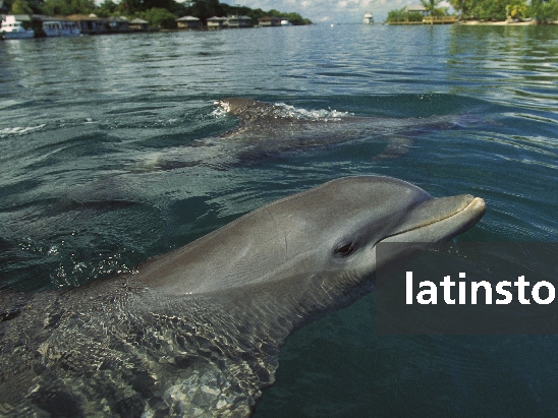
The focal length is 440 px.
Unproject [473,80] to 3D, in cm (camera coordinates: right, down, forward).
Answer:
(669, -440, 1413)

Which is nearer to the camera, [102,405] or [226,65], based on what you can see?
[102,405]

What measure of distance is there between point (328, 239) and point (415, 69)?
57.2 ft

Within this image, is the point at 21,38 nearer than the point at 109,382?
No

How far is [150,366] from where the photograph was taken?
2703 mm

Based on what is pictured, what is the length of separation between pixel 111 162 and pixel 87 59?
2625 centimetres

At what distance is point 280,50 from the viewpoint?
36008mm

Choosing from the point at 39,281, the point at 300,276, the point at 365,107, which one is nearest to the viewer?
the point at 300,276

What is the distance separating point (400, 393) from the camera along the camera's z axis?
253 cm

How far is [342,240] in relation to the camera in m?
3.09

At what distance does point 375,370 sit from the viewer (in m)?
2.69

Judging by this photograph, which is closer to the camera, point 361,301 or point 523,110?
point 361,301

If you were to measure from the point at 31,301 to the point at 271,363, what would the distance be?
1.68m

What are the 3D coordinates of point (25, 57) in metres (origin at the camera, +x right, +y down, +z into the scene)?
(-17.64, -10.80, 32.73)

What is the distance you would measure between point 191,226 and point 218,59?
25.5 metres

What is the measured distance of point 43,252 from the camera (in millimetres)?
4355

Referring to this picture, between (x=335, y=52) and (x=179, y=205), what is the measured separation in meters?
29.4

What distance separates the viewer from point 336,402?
2.53m

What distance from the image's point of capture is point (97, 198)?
5479 mm

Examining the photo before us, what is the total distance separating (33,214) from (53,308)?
258 cm

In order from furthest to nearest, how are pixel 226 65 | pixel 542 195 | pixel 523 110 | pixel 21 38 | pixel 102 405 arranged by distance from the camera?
pixel 21 38
pixel 226 65
pixel 523 110
pixel 542 195
pixel 102 405

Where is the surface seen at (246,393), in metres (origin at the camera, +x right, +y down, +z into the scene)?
(-0.16, 1.02, 2.55)

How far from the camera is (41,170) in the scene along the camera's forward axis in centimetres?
683
